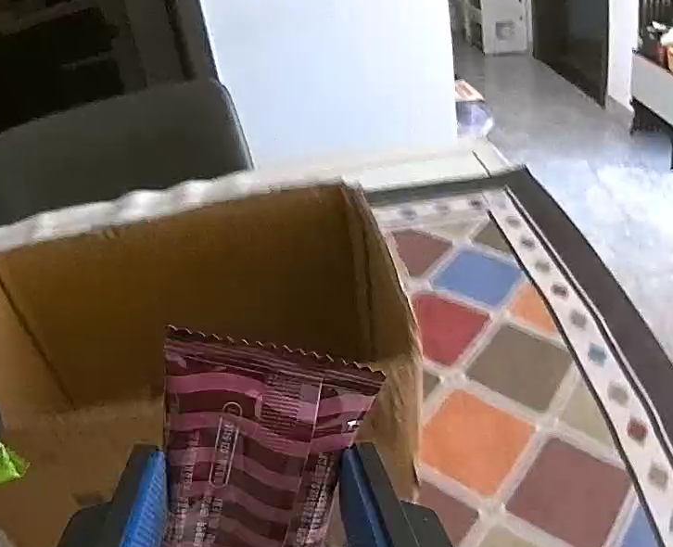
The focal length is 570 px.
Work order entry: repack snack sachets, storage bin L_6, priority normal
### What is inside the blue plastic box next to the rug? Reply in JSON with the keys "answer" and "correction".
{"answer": "no contents can be seen in the part of the box in view", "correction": "the box is brown cardboard, not blue plastic"}

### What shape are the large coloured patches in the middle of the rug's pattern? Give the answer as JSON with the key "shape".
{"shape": "diamond"}

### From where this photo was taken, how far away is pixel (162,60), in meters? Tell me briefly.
1.483 m or so.

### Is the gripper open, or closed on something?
The gripper is closed on a wrapped packet.

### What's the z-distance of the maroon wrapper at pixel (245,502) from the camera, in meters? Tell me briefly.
Around 0.116 m.

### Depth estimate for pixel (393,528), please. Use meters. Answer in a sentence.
I'd estimate 0.088 m.

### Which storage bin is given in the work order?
Bin L_6

